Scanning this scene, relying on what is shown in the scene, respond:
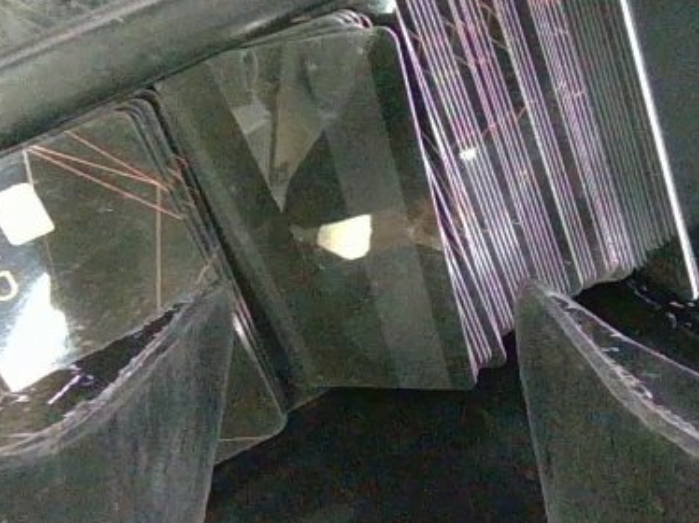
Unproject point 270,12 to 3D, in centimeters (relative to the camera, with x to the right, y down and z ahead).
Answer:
(-1.1, -3.3, 9.6)

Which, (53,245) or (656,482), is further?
(53,245)

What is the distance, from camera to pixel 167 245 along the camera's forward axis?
0.533 ft

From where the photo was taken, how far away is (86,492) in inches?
3.03

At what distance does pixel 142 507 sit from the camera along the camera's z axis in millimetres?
94

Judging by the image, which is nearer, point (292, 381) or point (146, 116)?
point (146, 116)

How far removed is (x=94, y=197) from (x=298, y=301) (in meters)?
0.050

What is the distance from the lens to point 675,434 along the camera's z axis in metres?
0.072

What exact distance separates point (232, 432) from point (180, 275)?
41mm

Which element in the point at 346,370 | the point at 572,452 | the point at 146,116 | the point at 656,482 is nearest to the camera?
the point at 656,482

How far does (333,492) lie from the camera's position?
0.553 ft

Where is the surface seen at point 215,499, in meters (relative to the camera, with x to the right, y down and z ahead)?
(-0.031, 0.056, 0.178)

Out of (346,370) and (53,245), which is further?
(346,370)

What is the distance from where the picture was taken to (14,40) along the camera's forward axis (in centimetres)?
15.1

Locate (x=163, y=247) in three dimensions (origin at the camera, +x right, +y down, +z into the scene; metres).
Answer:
(-0.040, -0.003, 0.162)

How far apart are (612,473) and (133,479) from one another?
0.057 meters

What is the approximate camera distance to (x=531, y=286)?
137mm

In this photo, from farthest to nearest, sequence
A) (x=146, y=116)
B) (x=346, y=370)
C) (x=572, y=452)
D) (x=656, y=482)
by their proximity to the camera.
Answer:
(x=346, y=370) → (x=146, y=116) → (x=572, y=452) → (x=656, y=482)

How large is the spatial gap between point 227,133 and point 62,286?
0.047 metres

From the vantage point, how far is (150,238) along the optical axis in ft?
0.526

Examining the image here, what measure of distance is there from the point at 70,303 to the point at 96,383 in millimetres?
68

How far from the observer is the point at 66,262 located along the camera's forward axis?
15.6 cm

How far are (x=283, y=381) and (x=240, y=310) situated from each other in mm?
23
